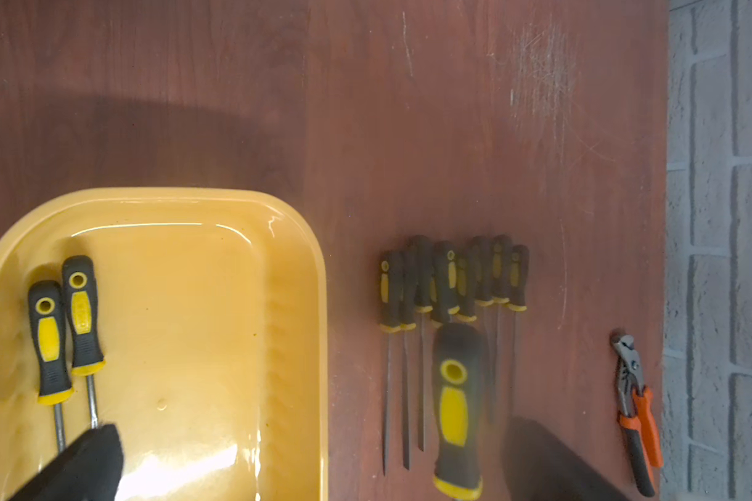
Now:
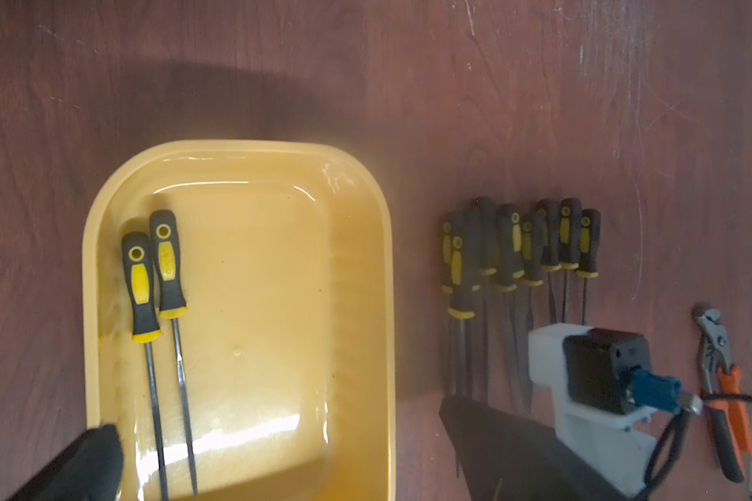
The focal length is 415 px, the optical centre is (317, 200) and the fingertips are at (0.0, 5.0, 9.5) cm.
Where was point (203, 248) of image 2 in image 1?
[125, 295]
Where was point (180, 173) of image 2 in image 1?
[101, 215]
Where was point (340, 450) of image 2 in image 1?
out of view
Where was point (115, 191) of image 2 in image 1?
[23, 237]
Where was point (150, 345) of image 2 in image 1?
[59, 406]
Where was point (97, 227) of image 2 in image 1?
out of view
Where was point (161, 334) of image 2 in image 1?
[73, 393]
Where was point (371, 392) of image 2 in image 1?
[303, 442]
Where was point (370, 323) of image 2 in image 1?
[303, 373]
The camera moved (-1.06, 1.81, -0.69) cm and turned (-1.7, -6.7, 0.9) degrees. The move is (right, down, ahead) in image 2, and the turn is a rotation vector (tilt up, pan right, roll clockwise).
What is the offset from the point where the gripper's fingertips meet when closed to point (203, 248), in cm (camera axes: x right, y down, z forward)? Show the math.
Same point in image 1: (125, 295)
Lens distortion: small, but non-square pixels can throw off triangulation
Depth ≈ 27.0 cm
Right of the camera ≈ -7.4 cm
Down from the camera ≈ 2.9 cm
From the fingertips = (right, down, depth) − fingertips = (-7.4, 2.9, 27.0) − (0.0, 5.0, 9.5) = (-7.4, -2.1, 17.5) cm
Between the fingers? no
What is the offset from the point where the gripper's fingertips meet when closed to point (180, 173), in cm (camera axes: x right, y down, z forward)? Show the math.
Same point in image 1: (101, 215)
Lens distortion: small, but non-square pixels can throw off triangulation
Depth ≈ 25.7 cm
Right of the camera = (x − centre x) × depth / focal length = (180 − 317) × 25.7 / 415 = -8.5 cm
Down from the camera = (y − centre y) × depth / focal length = (173 − 200) × 25.7 / 415 = -1.7 cm
From the fingertips = (right, down, depth) − fingertips = (-8.5, -1.7, 25.7) − (0.0, 5.0, 9.5) = (-8.5, -6.7, 16.2) cm
Between the fingers? no
